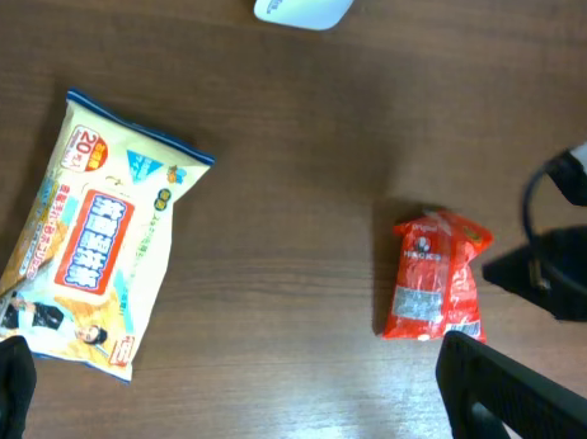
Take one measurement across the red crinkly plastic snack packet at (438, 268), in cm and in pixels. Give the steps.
Physical span ≈ 13.4 cm
Edges: (433, 338), (443, 211)
Span in the image = √((443 − 433)² + (338 − 211)²) = 127 px
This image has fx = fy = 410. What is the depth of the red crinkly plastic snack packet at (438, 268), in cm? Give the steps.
Distance = focal length × physical span ÷ span in the image = 410 × 13.4 ÷ 127 = 43.3 cm
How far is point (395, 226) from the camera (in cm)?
45.3
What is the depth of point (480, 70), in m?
0.488
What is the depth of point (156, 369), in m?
0.389
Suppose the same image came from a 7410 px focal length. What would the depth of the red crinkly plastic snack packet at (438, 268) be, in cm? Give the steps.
Distance = focal length × physical span ÷ span in the image = 7410 × 13.4 ÷ 127 = 781.8 cm
